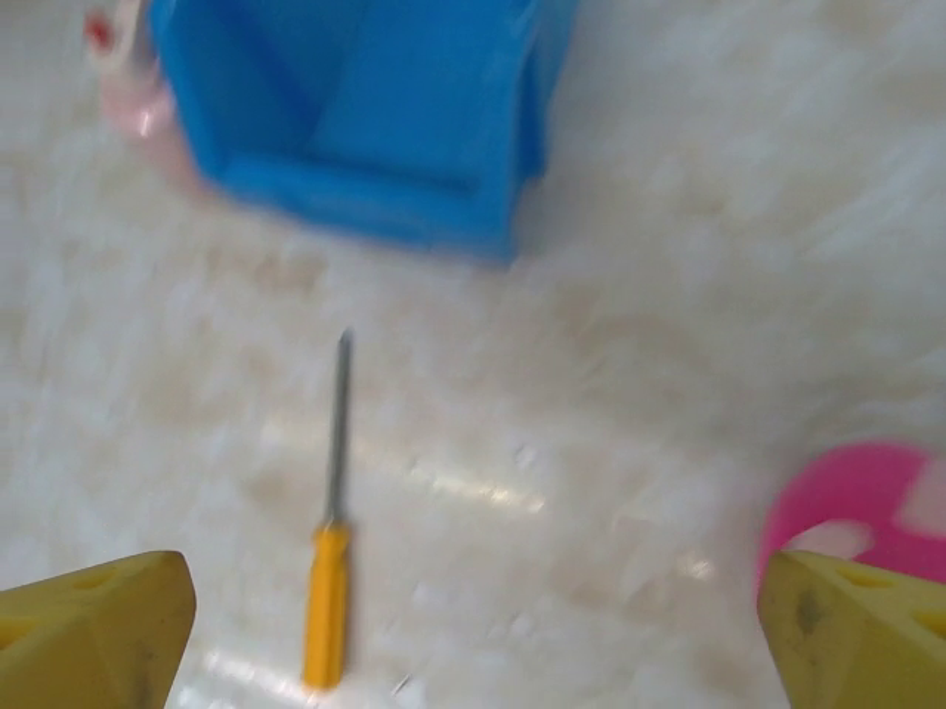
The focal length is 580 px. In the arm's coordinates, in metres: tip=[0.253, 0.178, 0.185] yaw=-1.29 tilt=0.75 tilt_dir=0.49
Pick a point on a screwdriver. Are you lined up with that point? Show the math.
Screwdriver: at (322, 660)
Going straight down, the gripper lands at: (548, 545)
Offset right in the image ≈ -0.100 m
Offset up in the image ≈ -0.049 m
Image right, in the arm's axes = (cos(yaw), sin(yaw)) = (cos(-1.29), sin(-1.29)) = (0.277, -0.961)
Image up, in the arm's axes = (-sin(yaw), cos(yaw)) = (0.961, 0.277)
Move = offset right × image right + offset up × image up = -0.100 × (0.277, -0.961) + (-0.049) × (0.961, 0.277) = (-0.075, 0.083) m
Goal = tip + move = (0.253, 0.178) + (-0.075, 0.083) = (0.178, 0.261) m
Length of the move = √((-0.075)² + 0.083²) = 0.112 m
Lined up (within 0.02 m)? 0.112 ≥ 0.02, so no
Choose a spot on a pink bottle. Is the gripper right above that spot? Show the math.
Pink bottle: at (136, 92)
Going straight down, the gripper lands at: (548, 545)
Offset right in the image ≈ -0.179 m
Offset up in the image ≈ 0.203 m
Image right, in the arm's axes = (cos(yaw), sin(yaw)) = (cos(-1.29), sin(-1.29)) = (0.277, -0.961)
Image up, in the arm's axes = (-sin(yaw), cos(yaw)) = (0.961, 0.277)
Move = offset right × image right + offset up × image up = -0.179 × (0.277, -0.961) + 0.203 × (0.961, 0.277) = (0.146, 0.228) m
Goal = tip + move = (0.253, 0.178) + (0.146, 0.228) = (0.399, 0.406) m
Length of the move = √(0.146² + 0.228²) = 0.271 m
Lined up (within 0.02 m)? 0.271 ≥ 0.02, so no
